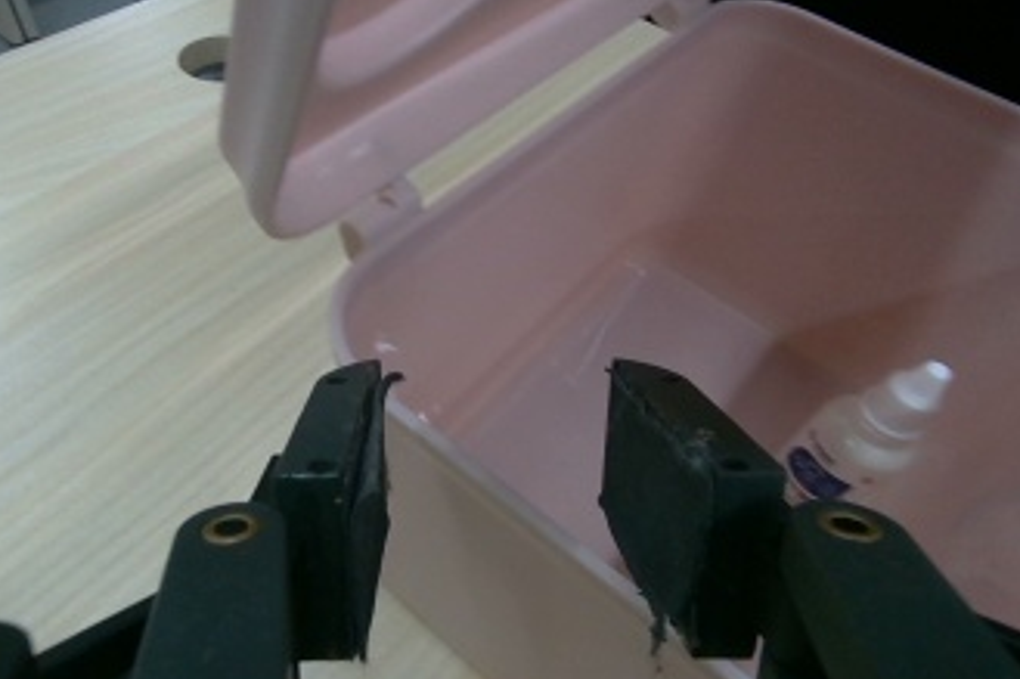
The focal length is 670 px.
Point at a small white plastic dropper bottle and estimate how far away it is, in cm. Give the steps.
Location: (851, 448)
Endpoints: (851, 396), (887, 478)
Size in pixels = sqrt((887 - 851)^2 + (478 - 396)^2) = 90 px
Physical size: about 3.1 cm
Distance from the camera = focal length * physical size / size in pixels = 670 * 3.1 / 90 = 23.1 cm
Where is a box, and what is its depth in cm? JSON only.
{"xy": [792, 218], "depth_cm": 26.7}
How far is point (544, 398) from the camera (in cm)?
27.4
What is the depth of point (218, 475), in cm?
24.8
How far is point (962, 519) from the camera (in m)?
0.259
